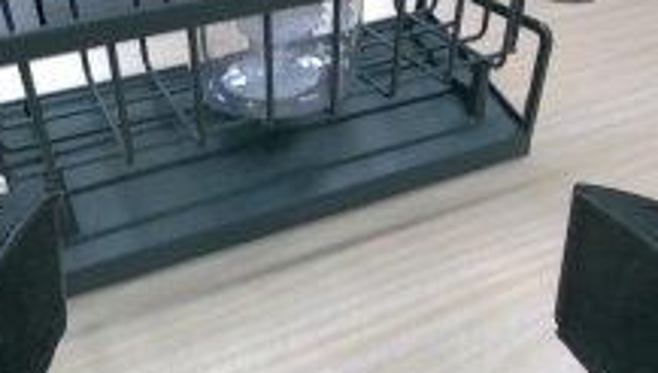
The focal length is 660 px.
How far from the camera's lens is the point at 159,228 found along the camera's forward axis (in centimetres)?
25.2

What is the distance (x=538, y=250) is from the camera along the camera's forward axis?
0.886 ft

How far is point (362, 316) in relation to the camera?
0.780 feet

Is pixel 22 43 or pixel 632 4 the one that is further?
pixel 632 4

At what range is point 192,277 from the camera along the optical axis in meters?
0.252

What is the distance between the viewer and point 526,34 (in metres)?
0.453

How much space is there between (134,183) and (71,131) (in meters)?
0.042

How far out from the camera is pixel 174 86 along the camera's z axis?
0.297 m

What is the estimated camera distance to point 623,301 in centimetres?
8.9

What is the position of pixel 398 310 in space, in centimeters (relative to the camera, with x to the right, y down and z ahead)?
(2.4, 4.5, 24.1)

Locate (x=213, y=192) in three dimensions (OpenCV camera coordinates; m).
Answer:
(-0.047, 0.002, 0.265)

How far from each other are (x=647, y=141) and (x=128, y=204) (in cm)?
25.1

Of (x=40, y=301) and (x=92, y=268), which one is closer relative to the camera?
(x=40, y=301)

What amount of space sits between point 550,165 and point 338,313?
0.140m

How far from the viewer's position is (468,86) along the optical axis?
0.317m

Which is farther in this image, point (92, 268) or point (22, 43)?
point (92, 268)

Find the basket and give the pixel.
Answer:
[74,83]

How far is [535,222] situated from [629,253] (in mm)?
202
